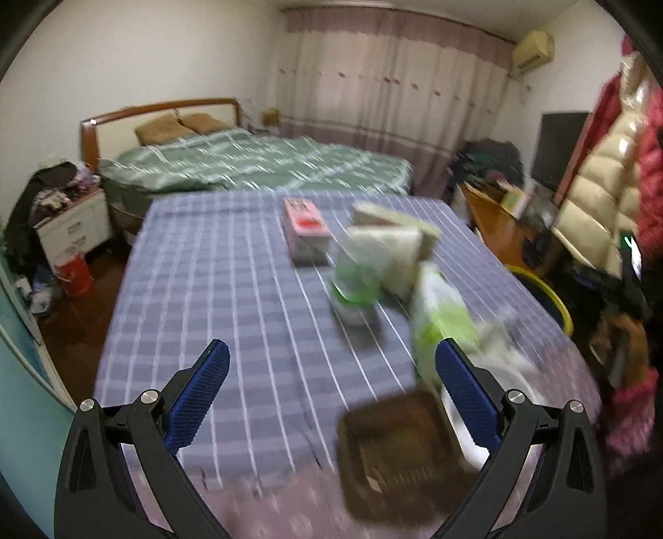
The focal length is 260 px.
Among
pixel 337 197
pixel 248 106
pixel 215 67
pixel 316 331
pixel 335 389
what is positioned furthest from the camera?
pixel 248 106

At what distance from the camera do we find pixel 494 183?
1711 millimetres

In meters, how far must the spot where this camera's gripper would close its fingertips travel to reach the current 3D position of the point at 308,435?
0.09

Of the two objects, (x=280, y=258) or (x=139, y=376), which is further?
(x=280, y=258)

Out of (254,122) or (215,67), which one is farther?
(254,122)

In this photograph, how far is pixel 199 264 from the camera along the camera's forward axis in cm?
30.3

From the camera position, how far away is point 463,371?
0.266ft

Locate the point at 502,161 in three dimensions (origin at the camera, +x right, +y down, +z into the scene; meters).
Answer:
(1.674, -1.083, 1.861)

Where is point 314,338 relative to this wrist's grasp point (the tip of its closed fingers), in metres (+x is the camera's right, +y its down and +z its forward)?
(-0.014, 0.028, 0.108)

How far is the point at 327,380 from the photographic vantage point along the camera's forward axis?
0.20 m

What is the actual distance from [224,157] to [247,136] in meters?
0.94

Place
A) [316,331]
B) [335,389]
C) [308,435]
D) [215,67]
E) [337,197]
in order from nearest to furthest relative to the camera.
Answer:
[308,435], [335,389], [316,331], [337,197], [215,67]

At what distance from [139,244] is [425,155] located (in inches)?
120.68

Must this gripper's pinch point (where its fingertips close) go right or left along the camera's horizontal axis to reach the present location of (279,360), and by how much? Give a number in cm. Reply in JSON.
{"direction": "left", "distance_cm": 4.3}

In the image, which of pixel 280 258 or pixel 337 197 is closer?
pixel 280 258

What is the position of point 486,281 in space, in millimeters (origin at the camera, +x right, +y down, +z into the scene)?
(262, 14, 367)

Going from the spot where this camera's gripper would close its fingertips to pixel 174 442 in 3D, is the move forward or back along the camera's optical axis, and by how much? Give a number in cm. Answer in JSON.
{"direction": "back", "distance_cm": 7.9}

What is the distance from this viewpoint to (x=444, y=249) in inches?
16.87

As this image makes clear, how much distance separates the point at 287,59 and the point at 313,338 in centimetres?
375.1

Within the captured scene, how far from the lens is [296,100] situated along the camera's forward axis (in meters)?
2.80

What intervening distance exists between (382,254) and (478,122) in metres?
3.21

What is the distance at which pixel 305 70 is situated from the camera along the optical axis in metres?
2.54

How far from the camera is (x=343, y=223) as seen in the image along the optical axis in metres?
0.45

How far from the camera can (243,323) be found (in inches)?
9.46

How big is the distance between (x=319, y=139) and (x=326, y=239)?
3162 mm

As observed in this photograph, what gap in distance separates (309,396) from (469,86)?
3341 millimetres

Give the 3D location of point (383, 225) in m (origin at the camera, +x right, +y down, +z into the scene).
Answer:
(0.072, -0.063, 0.323)
